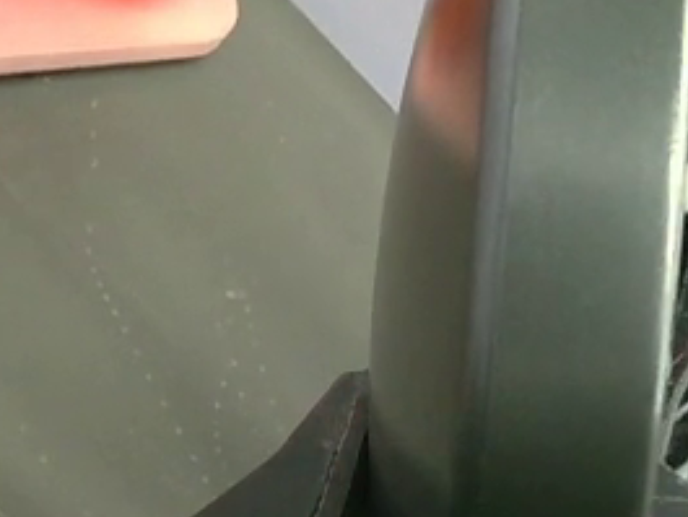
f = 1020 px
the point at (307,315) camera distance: 24.1 in.
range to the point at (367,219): 28.5 in.
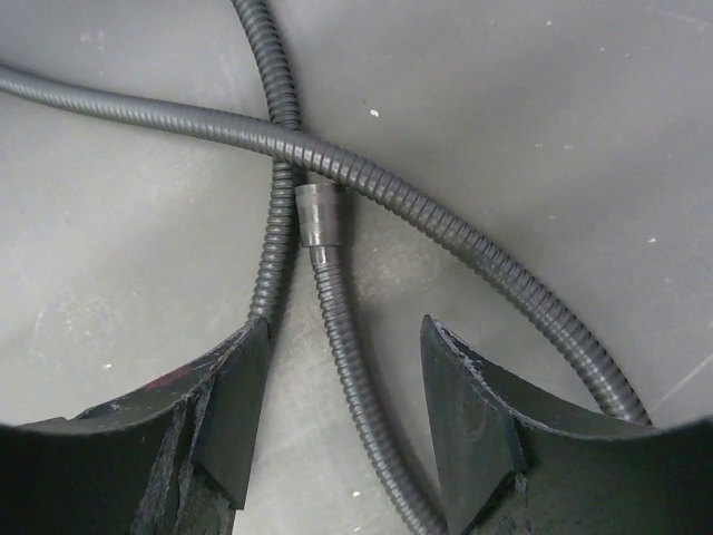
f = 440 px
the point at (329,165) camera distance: 6.9 in.
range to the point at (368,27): 7.6 in.
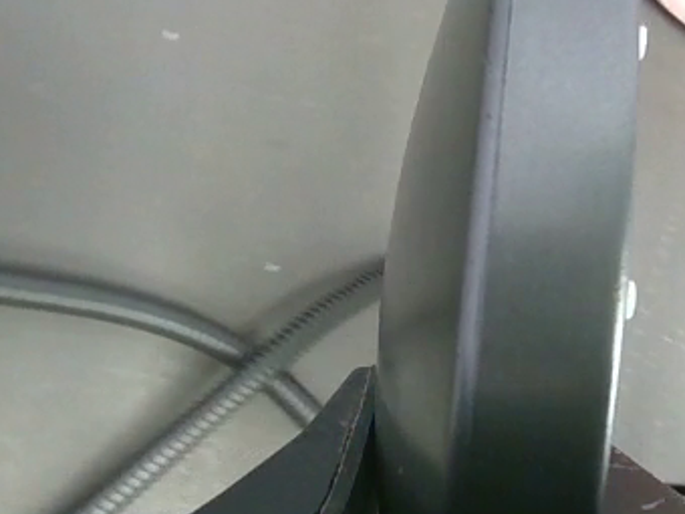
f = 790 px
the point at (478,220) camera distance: 2.9 in.
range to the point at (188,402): 13.5 in.
